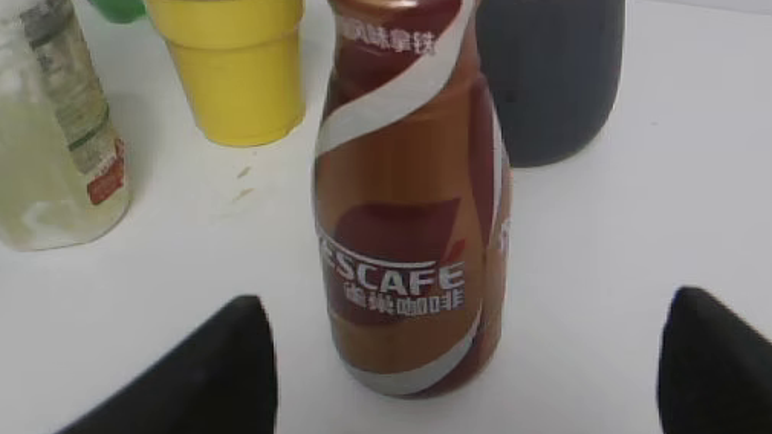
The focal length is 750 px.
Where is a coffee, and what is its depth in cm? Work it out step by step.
Pixel: (408, 148)
Edge pixels: (320, 128), (499, 128)
Size in pixels = 499 - 320 = 179 px
True size ~ 4.4 cm
Distance = focal length * true size / size in pixels = 750 * 4.4 / 179 = 18.4 cm
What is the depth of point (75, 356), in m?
0.244
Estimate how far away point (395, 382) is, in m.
0.224
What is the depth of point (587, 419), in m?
0.232
